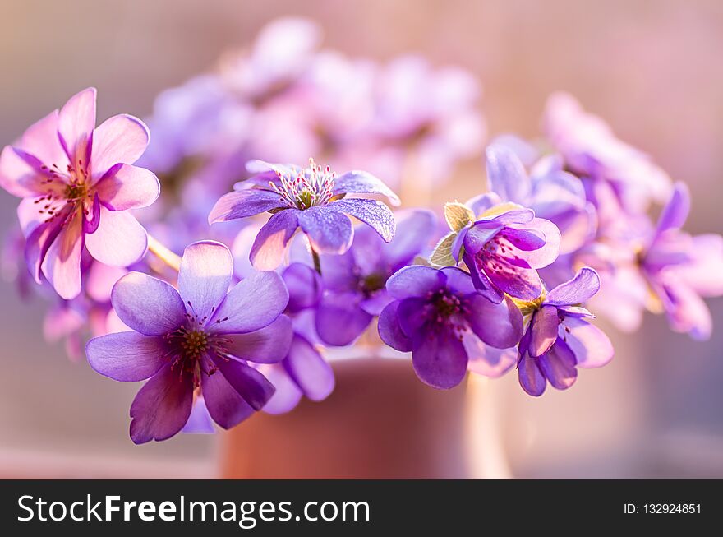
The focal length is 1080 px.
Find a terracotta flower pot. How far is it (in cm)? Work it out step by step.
Position in the image: (364, 429)
Edge pixels: (223, 444), (482, 419)
Apparent span = √((482 − 223)² + (444 − 419)²) = 260 px
Physical span ≈ 4.6 cm
Depth = focal length × physical span ÷ apparent span = 1080 × 4.6 ÷ 260 = 19.1 cm
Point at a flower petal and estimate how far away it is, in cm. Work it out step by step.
Position in the image: (66, 259)
Edge pixels: (61, 297), (75, 213)
Apparent span = √((75 − 61)² + (297 − 213)²) = 85 px
Physical span ≈ 1.2 cm
Depth = focal length × physical span ÷ apparent span = 1080 × 1.2 ÷ 85 = 15.2 cm
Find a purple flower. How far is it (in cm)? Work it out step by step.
Position in the image: (194, 341)
Edge pixels: (131, 405), (281, 280)
Apparent span = √((281 − 131)² + (405 − 280)²) = 195 px
Physical span ≈ 2.8 cm
Depth = focal length × physical span ÷ apparent span = 1080 × 2.8 ÷ 195 = 15.5 cm
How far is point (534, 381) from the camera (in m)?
0.154
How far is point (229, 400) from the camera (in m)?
0.156
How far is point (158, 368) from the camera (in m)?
0.154
